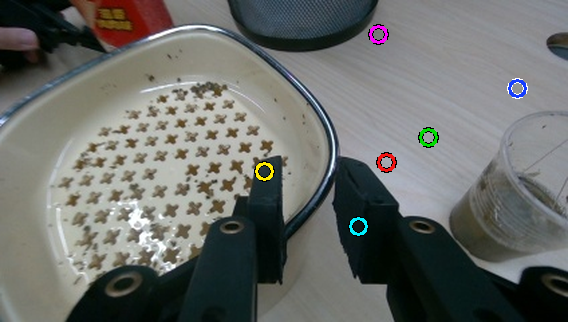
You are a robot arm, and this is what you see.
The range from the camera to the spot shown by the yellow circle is 10 cm.
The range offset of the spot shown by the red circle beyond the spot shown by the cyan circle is 18 cm.
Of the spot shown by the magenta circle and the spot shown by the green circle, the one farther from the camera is the spot shown by the magenta circle.
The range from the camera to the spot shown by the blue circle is 29 cm.
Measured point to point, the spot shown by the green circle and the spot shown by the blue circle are 11 cm apart.
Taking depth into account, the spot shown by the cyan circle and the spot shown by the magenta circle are 32 cm apart.
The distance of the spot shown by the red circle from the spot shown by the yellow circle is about 19 cm.
